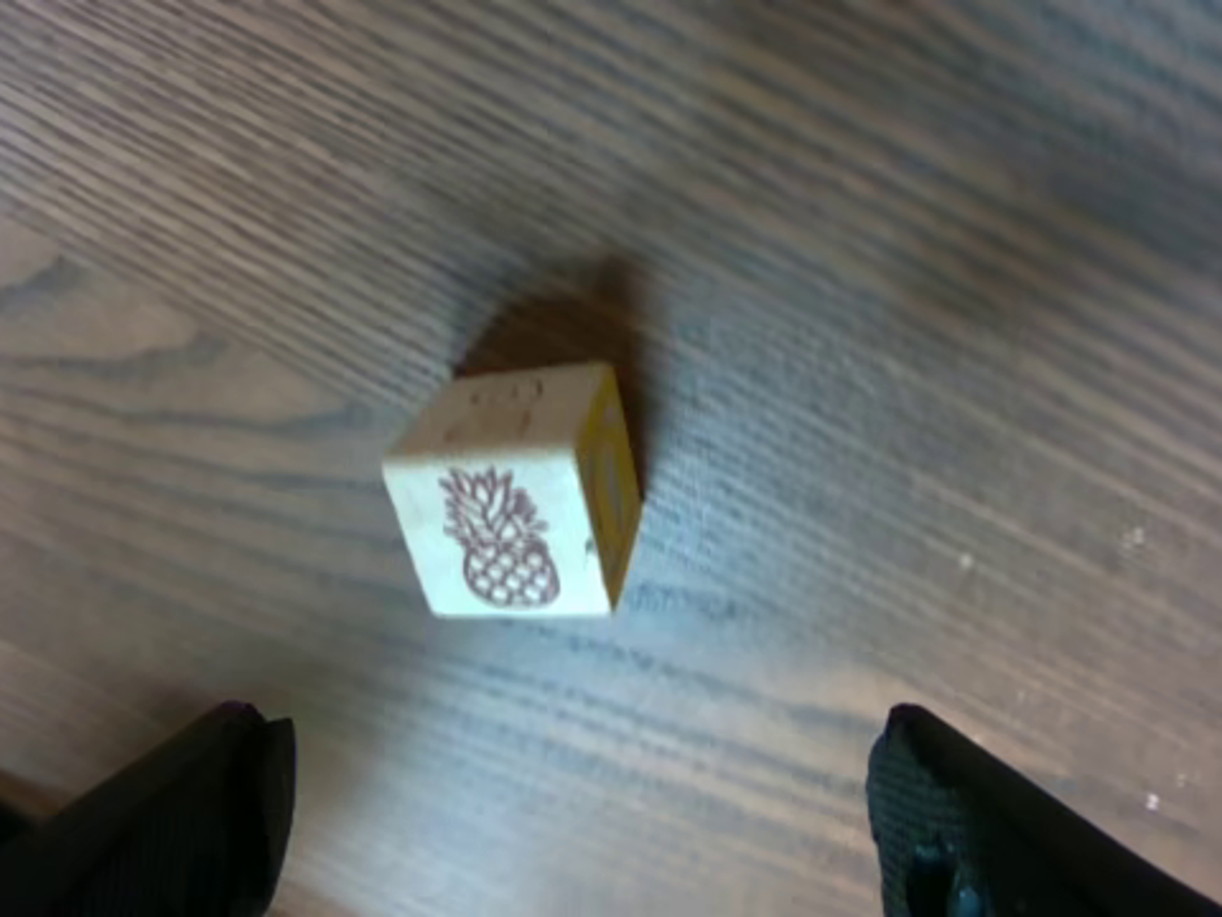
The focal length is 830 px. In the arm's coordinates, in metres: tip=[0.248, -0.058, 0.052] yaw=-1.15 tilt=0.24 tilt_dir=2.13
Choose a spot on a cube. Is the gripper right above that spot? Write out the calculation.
Cube: pixel (510, 475)
Going straight down, the gripper lands at: (596, 592)
Gap right in the image ~ -0.012 m
Gap up in the image ~ 0.019 m
Image right, in the arm's axes = (cos(yaw), sin(yaw)) = (cos(-1.15), sin(-1.15)) = (0.408, -0.913)
Image up, in the arm's axes = (-sin(yaw), cos(yaw)) = (0.913, 0.408)
Move = gap right * image right + gap up * image up = -0.012 * (0.408, -0.913) + 0.019 * (0.913, 0.408) = (0.012, 0.019) m
New position = tip + move = (0.248, -0.058) + (0.012, 0.019) = (0.260, -0.039) m
Length of the move = sqrt(0.012**2 + 0.019**2) = 0.022 m
Lined up (within 0.02 m)? 0.022 >= 0.02, so no
